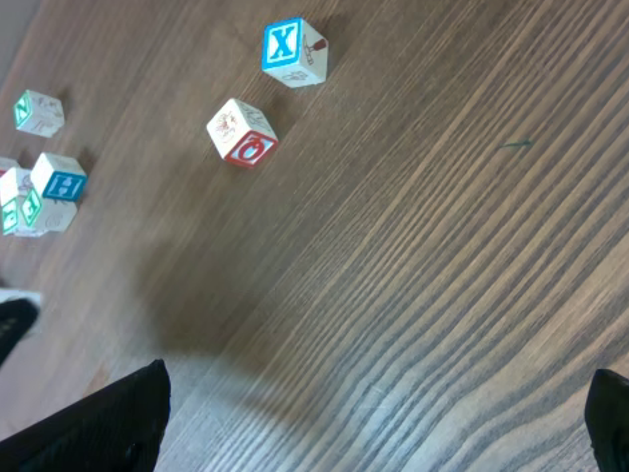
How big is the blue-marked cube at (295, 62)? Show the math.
Real span: about 4.3 cm
Endpoints: (295, 18), (295, 87)
Apparent span = 87 - 18 = 69 px
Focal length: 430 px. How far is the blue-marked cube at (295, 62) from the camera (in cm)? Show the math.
Depth = focal length * real span / apparent span = 430 * 4.3 / 69 = 26.8 cm
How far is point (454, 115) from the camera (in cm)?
24.2
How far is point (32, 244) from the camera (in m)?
0.440
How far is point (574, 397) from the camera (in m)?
0.203
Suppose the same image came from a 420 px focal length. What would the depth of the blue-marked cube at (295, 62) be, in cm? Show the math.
Depth = focal length * real span / apparent span = 420 * 4.3 / 69 = 26.2 cm
